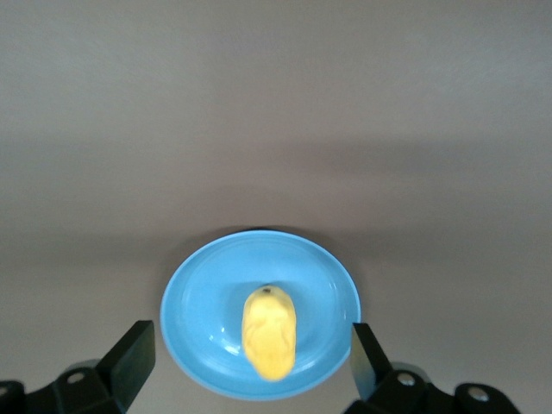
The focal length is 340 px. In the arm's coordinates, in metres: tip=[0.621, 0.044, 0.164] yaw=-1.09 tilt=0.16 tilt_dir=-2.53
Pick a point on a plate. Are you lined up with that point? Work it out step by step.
Plate: at (208, 291)
Spot straight below the gripper: (260, 228)
Gap right in the picture ≈ -0.056 m
Gap up in the picture ≈ -0.071 m
Picture right, in the arm's axes = (cos(yaw), sin(yaw)) = (cos(-1.09), sin(-1.09)) = (0.462, -0.887)
Picture up, in the arm's axes = (-sin(yaw), cos(yaw)) = (0.887, 0.462)
Move = gap right × picture right + gap up × picture up = -0.056 × (0.462, -0.887) + (-0.071) × (0.887, 0.462) = (-0.089, 0.017) m
Target = tip + move = (0.621, 0.044) + (-0.089, 0.017) = (0.532, 0.061) m
Length of the move = √((-0.089)² + 0.017²) = 0.091 m
Lined up (within 0.02 m)? 0.091 ≥ 0.02, so no
